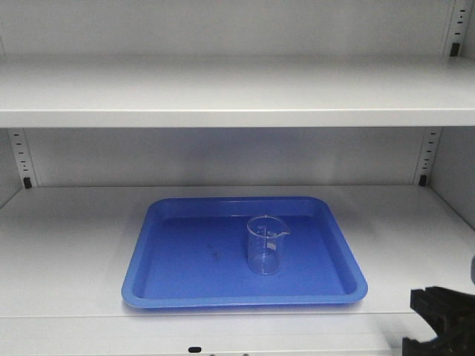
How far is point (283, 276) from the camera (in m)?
0.550
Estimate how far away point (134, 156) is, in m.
0.784
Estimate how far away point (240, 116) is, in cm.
37.8
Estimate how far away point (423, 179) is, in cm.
80.9
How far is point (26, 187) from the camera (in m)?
0.789
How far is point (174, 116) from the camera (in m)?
0.374
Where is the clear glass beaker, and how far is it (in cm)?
(263, 253), 58.6 cm
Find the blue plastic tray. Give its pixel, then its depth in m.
(186, 254), 0.597 m
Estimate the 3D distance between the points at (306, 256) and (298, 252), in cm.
1.5
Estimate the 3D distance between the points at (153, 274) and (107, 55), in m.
0.426
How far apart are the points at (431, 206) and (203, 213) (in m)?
0.458
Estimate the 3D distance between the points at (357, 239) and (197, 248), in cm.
28.0
